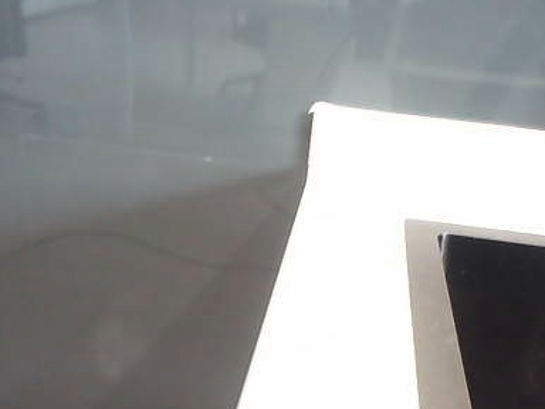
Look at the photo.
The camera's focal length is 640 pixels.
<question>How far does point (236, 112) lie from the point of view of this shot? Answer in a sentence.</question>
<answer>It's 24.6 in away.</answer>
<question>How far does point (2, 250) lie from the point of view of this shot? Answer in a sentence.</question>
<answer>It's 27.9 in away.</answer>
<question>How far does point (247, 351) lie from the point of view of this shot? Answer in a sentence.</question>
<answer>It's 28.1 in away.</answer>
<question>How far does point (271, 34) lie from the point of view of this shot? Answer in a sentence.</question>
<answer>It's 23.5 in away.</answer>
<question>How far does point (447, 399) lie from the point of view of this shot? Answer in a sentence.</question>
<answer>It's 11.4 in away.</answer>
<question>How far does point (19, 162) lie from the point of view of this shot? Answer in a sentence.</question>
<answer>It's 26.4 in away.</answer>
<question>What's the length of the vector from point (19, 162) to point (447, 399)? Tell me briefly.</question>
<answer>~20.7 in</answer>
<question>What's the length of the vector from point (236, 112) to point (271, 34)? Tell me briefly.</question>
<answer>Just about 3.1 in.</answer>
